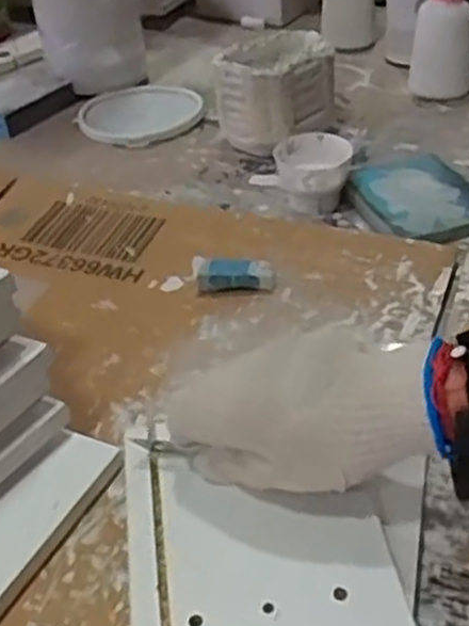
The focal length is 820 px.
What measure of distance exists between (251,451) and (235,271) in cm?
22.1

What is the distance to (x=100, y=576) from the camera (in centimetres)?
41.2

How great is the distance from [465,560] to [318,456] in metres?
0.100

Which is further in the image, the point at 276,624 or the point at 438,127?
the point at 438,127

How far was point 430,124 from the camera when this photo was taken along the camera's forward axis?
2.618 ft

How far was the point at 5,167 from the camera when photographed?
0.777 meters

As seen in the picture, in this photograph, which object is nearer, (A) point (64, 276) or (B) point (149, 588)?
(B) point (149, 588)

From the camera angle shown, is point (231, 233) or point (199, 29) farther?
point (199, 29)

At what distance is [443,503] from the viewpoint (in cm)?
43.2

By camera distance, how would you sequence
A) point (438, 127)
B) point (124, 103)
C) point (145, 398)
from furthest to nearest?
point (124, 103)
point (438, 127)
point (145, 398)

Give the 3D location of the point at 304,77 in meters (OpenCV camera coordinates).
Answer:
(0.063, -0.213, 0.738)

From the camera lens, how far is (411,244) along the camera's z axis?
0.611m

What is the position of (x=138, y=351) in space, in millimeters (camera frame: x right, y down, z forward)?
(-63, 25, 546)

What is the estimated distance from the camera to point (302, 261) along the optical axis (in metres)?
0.602

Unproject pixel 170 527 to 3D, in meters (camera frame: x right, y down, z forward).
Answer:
(-0.031, 0.103, 0.403)

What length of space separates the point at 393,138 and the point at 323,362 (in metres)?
0.451

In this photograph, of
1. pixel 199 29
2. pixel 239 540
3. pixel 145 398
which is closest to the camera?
pixel 239 540

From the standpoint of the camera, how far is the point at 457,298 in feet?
1.852

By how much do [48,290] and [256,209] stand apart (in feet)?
0.634

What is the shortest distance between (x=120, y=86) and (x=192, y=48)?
0.433ft

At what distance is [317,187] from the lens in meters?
0.652

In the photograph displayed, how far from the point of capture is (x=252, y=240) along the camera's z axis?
63.3cm

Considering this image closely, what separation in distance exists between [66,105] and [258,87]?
242 millimetres
